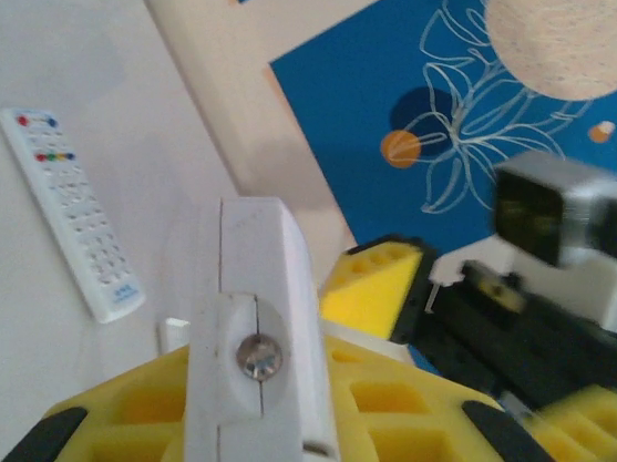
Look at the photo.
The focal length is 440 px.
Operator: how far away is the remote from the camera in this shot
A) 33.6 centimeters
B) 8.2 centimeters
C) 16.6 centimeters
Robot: A)
